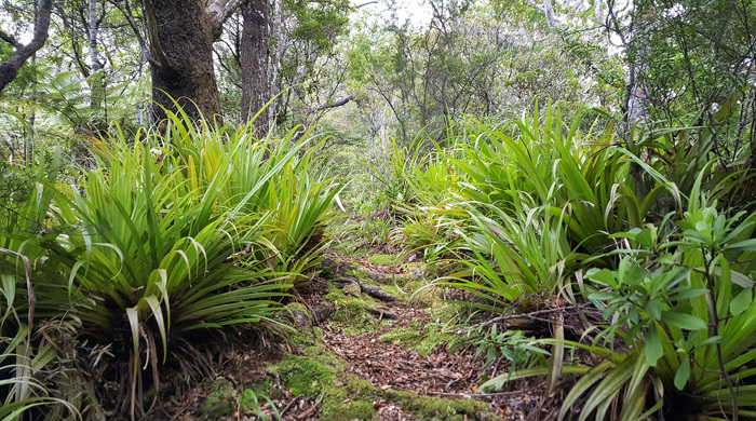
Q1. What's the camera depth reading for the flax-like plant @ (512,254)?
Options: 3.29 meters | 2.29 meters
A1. 2.29 meters

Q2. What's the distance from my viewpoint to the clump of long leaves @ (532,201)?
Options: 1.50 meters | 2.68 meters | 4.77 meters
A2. 2.68 meters

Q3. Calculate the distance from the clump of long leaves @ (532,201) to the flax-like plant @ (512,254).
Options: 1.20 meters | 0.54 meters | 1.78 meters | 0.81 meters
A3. 0.54 meters

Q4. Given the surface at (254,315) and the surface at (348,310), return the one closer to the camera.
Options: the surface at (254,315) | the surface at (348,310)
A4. the surface at (254,315)

